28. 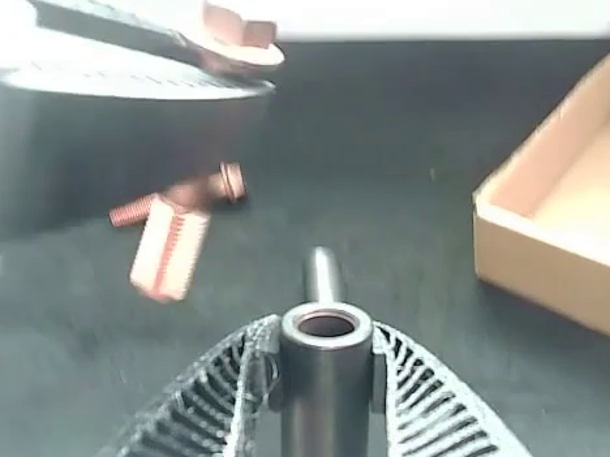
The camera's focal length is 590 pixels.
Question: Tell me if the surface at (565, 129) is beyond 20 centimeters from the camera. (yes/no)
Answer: yes

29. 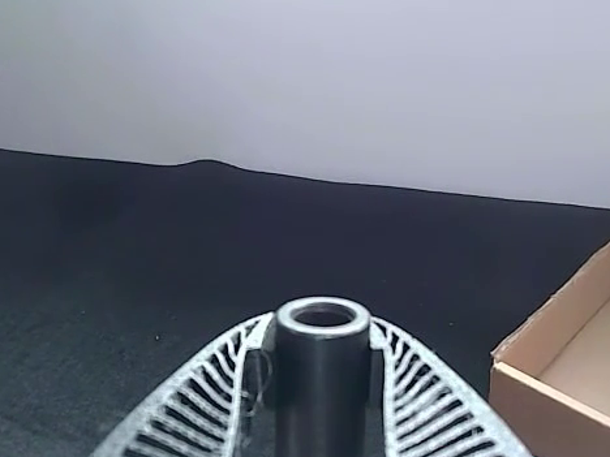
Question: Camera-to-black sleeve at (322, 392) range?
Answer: ~11.9 centimeters

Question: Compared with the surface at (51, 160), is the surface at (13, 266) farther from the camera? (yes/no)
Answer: no

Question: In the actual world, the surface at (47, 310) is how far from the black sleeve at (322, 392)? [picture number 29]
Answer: ~34.3 centimeters

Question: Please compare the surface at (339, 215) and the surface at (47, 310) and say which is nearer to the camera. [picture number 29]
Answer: the surface at (47, 310)

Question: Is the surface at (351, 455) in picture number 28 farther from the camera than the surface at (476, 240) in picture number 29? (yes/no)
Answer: no

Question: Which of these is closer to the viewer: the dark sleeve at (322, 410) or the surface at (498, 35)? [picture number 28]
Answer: the dark sleeve at (322, 410)

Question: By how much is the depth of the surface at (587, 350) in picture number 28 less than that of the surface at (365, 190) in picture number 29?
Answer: 28.1 centimeters

